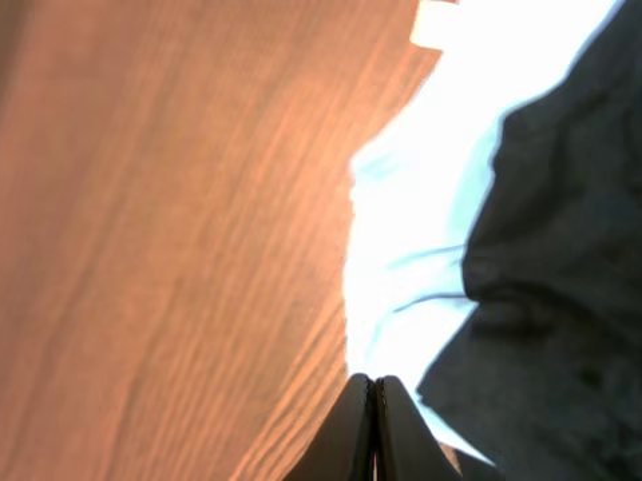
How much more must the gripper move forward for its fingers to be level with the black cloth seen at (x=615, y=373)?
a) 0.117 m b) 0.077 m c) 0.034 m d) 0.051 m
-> a
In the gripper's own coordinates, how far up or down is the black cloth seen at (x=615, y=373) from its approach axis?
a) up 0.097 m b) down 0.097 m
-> b
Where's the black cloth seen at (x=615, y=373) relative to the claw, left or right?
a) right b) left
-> a
